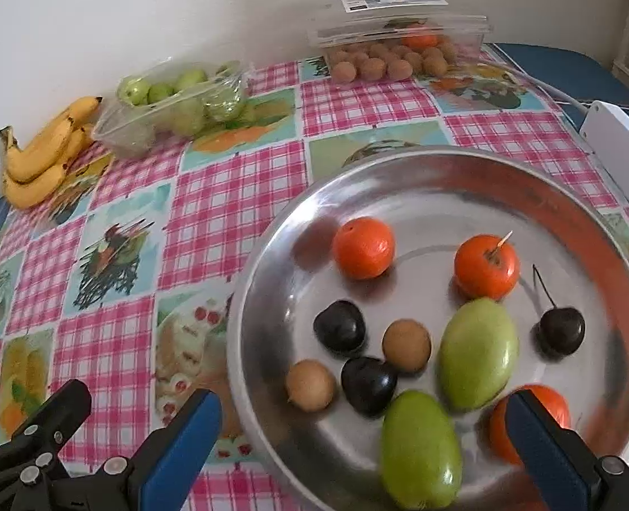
The camera sees the spot at [163, 488] at a depth of 6.2 cm.
The camera sees the spot at [206, 258] at a depth of 24.4 cm.
The camera sees the spot at [328, 485] at a depth of 12.8 cm.
The camera sees the spot at [171, 190] at a depth of 29.9 cm.
The camera sees the spot at [597, 335] at a depth of 14.5 cm.
The camera sees the spot at [239, 385] at a depth of 15.2 cm.
From where the picture was taken, the spot at [506, 296] is about 18.0 cm away.
The Euclidean distance from the spot at [171, 190] to the spot at [597, 335] measures 35.0 cm.
